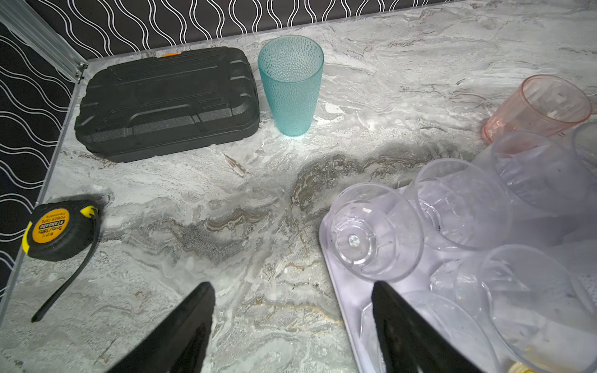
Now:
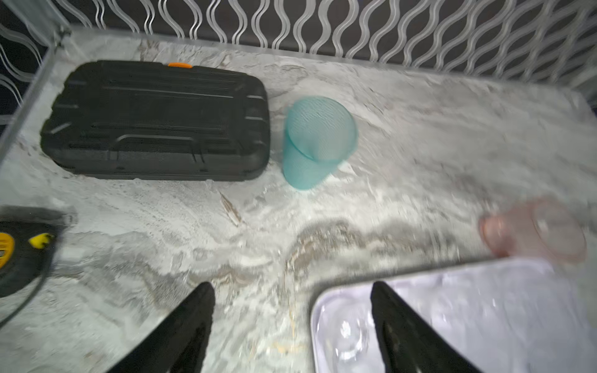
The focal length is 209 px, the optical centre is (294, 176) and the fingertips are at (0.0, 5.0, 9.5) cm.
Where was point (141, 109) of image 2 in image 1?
[145, 92]
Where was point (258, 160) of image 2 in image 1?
[247, 111]
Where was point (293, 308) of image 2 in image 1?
[304, 232]
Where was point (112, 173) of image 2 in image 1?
[132, 150]
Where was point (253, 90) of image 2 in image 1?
[234, 57]
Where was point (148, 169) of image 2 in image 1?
[159, 140]
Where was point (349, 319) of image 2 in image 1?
[357, 232]
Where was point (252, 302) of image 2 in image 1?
[265, 234]
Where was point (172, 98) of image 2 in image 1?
[168, 79]
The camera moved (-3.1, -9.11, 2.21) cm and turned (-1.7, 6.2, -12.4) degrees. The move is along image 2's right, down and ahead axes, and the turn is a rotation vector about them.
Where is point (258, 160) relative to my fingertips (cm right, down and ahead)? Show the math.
Same point in image 1: (247, 111)
Lens distortion: small
Without the rotation = (247, 111) rotated by (1.7, -6.2, 12.4) degrees = (239, 91)
Disparity in y = 91 - 160 = -69 px
Pixels from centre = 91 - 176 = -85 px
Depth = (focal length × move down - pixels from centre × move ahead) / disparity = (209 × (-9.11) - (-85) × 2.21) / (-69) = (-1903.99 - (-187.85)) / (-69) = -1716.14 / (-69) = 24.9 cm
Right of the camera = (x - centre x) × depth / focal length = (258 - 294) × 24.9 / 209 = -4.3 cm
Down from the camera = (y - centre y) × depth / focal length = (160 - 176) × 24.9 / 209 = -1.9 cm
Offset = (right, down, depth) - fingertips = (-4.3, -1.9, 24.9) - (0.0, 5.0, 9.5) = (-4.3, -6.9, 15.4) cm
Would the fingertips close on that exact spot? no
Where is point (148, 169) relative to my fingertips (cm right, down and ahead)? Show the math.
Same point in image 1: (159, 140)
Lens distortion: small
Without the rotation = (159, 140) rotated by (1.7, -6.2, 12.4) degrees = (136, 97)
Disparity in y = 97 - 169 = -72 px
Pixels from centre = 97 - 176 = -79 px
Depth = (focal length × move down - pixels from centre × move ahead) / disparity = (209 × (-9.11) - (-79) × 2.21) / (-72) = (-1903.99 - (-174.59)) / (-72) = -1729.4 / (-72) = 24.0 cm
Right of the camera = (x - centre x) × depth / focal length = (148 - 294) × 24.0 / 209 = -16.8 cm
Down from the camera = (y - centre y) × depth / focal length = (169 - 176) × 24.0 / 209 = -0.8 cm
Offset = (right, down, depth) - fingertips = (-16.8, -0.8, 24.0) - (0.0, 5.0, 9.5) = (-16.8, -5.8, 14.5) cm
Would the fingertips close on that exact spot? no
